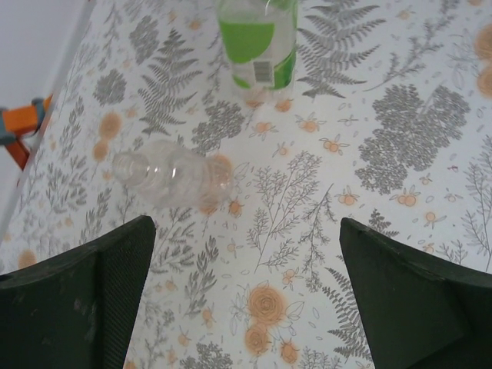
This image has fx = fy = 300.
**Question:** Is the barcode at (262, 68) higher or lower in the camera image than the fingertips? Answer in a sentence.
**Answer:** In the camera image, the barcode at (262, 68) appears higher than the fingertips.

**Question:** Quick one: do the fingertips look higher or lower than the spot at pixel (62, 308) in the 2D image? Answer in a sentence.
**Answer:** In the 2D image, the fingertips appear higher than the spot at pixel (62, 308).

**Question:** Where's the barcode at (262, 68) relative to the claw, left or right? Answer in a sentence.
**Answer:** Relative to the end effector, the barcode at (262, 68) falls on the right.

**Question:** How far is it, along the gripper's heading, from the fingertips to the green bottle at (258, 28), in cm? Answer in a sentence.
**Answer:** Counting only the direction the gripper points, the green bottle at (258, 28) is ahead of the jaw tips by 12.7 cm.

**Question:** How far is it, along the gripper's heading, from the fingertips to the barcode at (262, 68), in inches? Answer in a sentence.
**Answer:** To be level with the barcode at (262, 68), the gripper must still advance 5.6 in.

